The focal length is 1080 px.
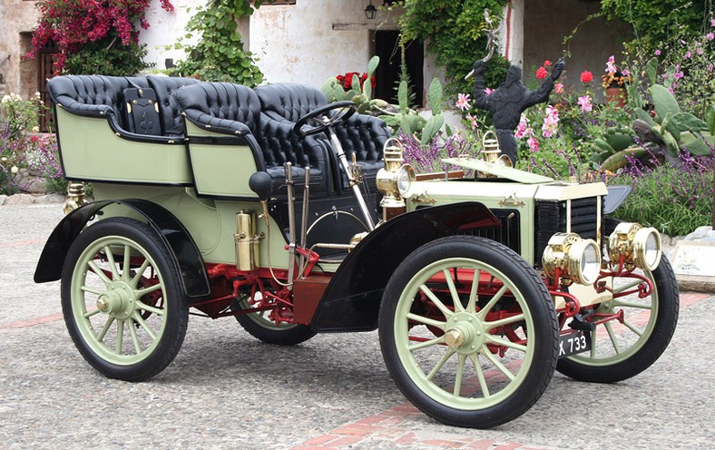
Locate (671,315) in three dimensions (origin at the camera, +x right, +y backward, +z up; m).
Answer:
(1.32, -4.56, -0.38)

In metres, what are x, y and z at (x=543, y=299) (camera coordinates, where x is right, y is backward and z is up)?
(0.65, -3.76, -0.26)

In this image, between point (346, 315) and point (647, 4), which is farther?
point (647, 4)

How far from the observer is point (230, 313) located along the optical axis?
5043 millimetres

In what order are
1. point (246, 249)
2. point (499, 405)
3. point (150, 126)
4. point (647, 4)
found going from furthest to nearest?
1. point (647, 4)
2. point (150, 126)
3. point (246, 249)
4. point (499, 405)

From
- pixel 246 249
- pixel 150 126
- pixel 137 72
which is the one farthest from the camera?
pixel 137 72

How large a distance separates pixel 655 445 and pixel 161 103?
3.00 meters

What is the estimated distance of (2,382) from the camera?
4.88 metres

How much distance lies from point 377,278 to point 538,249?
26.1 inches

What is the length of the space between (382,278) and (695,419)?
1.34 meters

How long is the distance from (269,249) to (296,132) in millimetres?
547

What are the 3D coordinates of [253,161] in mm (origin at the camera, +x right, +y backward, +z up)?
(-438, -4566, 270)

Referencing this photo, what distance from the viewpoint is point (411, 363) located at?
407 centimetres

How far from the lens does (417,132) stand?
12.4m

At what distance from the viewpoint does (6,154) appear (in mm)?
13828

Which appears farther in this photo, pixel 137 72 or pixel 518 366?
pixel 137 72

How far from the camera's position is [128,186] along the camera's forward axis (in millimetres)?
5125

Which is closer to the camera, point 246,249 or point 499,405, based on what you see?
point 499,405

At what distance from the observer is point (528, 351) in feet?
12.5

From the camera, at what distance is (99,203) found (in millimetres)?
5066

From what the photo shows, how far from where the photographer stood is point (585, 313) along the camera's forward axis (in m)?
4.41

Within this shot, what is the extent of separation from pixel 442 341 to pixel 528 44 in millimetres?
13720

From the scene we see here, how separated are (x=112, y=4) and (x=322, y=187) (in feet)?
43.0
